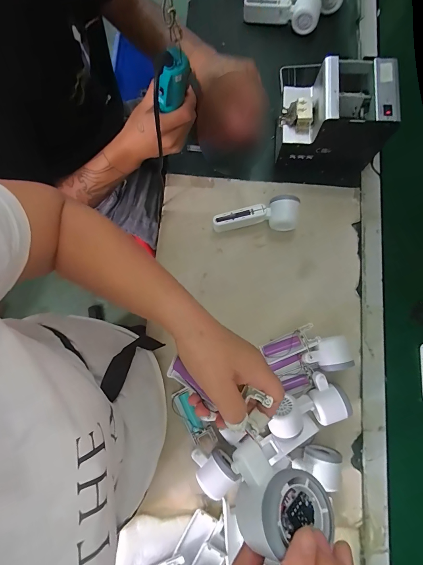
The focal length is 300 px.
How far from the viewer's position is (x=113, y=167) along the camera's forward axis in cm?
49.8

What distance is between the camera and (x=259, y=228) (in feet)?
1.930

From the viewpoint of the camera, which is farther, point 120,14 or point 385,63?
point 120,14

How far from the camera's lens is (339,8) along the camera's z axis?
653mm

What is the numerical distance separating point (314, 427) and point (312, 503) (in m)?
0.315

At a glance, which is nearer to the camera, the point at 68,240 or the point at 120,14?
the point at 68,240

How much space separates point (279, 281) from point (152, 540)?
49.4cm

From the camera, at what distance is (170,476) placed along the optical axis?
51.8cm

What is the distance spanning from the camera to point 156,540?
1.608 feet

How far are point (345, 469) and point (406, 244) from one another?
1.347ft

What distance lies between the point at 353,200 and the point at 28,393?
62.5cm

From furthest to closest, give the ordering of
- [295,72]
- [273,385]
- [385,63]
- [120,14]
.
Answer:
[295,72] → [120,14] → [385,63] → [273,385]

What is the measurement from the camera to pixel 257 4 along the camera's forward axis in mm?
651

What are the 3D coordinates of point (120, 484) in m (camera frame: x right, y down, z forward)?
(-0.101, 0.224, 0.329)

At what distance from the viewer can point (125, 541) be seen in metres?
0.493

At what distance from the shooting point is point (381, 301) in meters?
0.564

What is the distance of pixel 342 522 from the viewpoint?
1.627 ft

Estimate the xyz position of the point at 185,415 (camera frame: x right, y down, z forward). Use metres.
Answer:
(-0.046, 0.233, 0.523)

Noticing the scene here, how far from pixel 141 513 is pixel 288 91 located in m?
0.795

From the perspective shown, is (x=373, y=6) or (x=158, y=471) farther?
(x=373, y=6)

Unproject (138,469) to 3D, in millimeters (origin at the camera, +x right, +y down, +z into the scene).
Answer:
(-87, 222, 353)

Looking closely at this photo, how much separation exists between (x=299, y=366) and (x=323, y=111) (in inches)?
17.40

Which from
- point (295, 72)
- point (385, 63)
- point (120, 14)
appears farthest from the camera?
point (295, 72)
